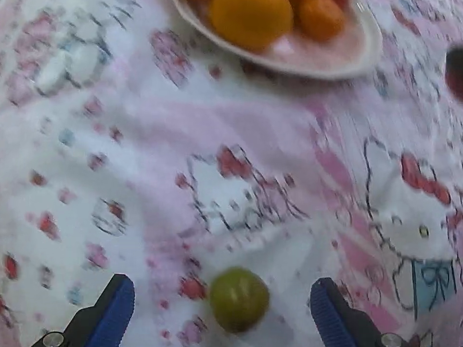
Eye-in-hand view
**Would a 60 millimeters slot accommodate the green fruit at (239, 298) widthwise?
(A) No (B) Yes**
B

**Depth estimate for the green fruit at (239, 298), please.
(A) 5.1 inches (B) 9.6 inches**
A

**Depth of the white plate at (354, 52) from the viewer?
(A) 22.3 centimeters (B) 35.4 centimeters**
A

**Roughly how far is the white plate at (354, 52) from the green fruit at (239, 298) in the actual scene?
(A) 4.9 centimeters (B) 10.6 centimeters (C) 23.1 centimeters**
C

